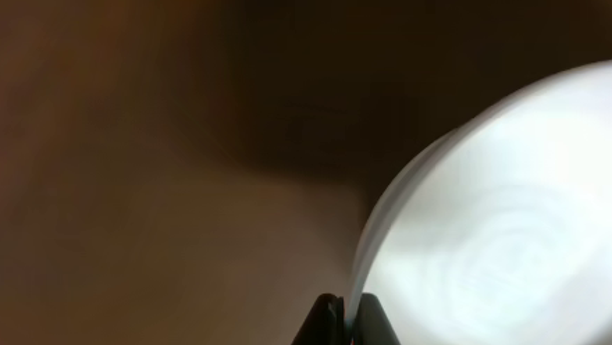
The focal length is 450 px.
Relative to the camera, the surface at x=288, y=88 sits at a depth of 147mm.
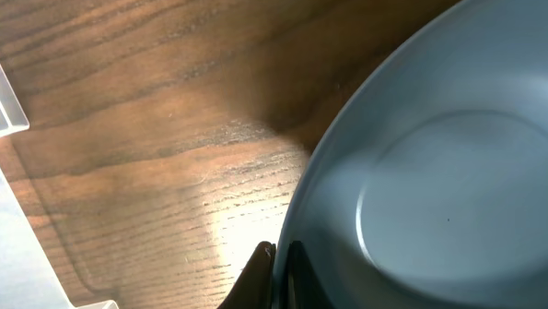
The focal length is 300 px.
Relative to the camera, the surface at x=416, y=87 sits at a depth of 114mm.
